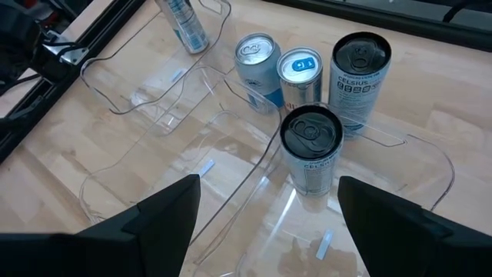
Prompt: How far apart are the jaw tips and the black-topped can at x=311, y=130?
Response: 5.1 in

